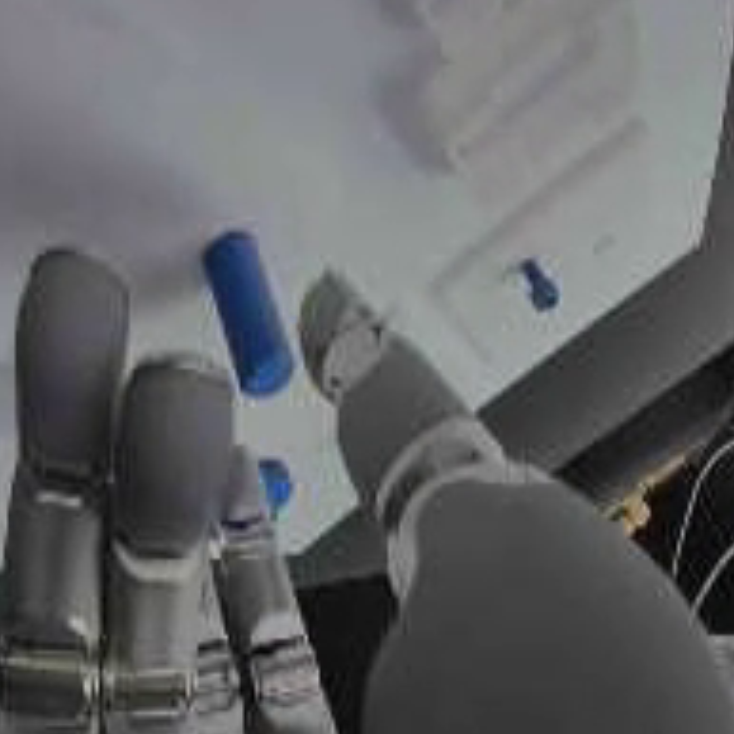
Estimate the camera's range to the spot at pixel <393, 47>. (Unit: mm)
Approximately 143 mm.
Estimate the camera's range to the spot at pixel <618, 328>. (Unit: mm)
Approximately 396 mm.
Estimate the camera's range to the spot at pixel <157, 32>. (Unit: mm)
Approximately 111 mm.
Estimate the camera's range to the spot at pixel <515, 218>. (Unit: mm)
Approximately 221 mm.
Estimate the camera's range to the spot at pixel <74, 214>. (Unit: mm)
Approximately 131 mm.
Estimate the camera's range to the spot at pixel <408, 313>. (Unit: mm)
Approximately 241 mm.
